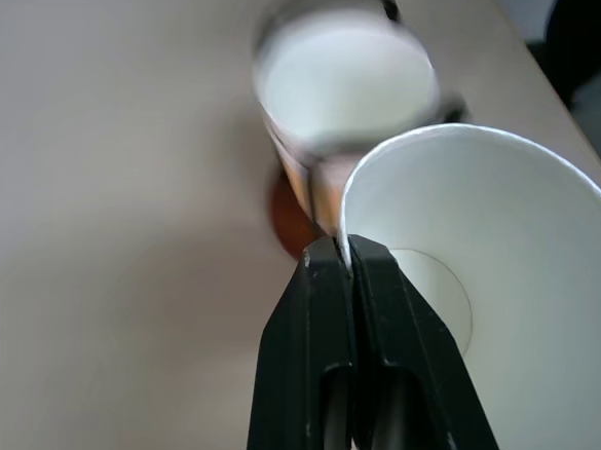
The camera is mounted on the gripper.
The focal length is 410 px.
Depth reading at point x=434, y=263? Measure in m. Round it.

~0.15 m

Judge whether point x=490, y=238 lies more than 0.06 m away from the camera. Return a boolean.

True

What's the straight distance from point x=291, y=57 over to point x=490, y=238? Measure in m. Round it.

~0.12 m

Now find how far point x=276, y=75 is from point x=594, y=193. Measure in m. Round it.

~0.13 m

Give the depth of point x=271, y=74 relative to the camera. Measure in m. Round it.

~0.18 m

Would you say point x=594, y=193 lies more than 0.2 m from where the camera is? Return a boolean.

False

How far is point x=271, y=74 located from point x=574, y=176? Measure in m. Round it.

~0.13 m

